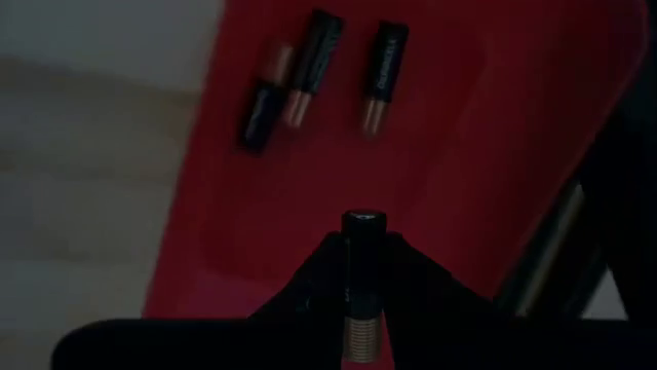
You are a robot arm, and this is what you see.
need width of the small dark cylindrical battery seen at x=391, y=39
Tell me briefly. The small dark cylindrical battery seen at x=391, y=39: about 1.3cm.
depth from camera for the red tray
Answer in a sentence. I'd estimate 16.7cm.
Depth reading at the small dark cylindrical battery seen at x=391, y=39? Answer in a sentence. Its depth is about 14.2cm.
